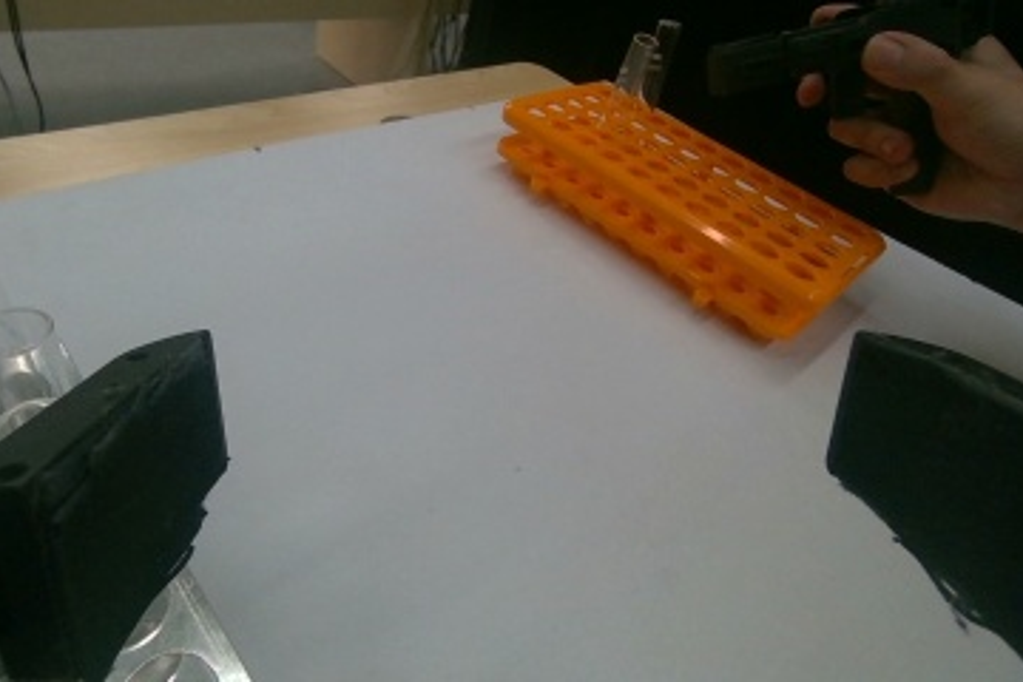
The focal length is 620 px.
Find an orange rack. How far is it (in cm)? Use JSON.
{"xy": [697, 200], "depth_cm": 37.8}
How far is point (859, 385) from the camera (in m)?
0.087
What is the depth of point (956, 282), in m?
0.470
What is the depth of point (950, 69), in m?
0.312
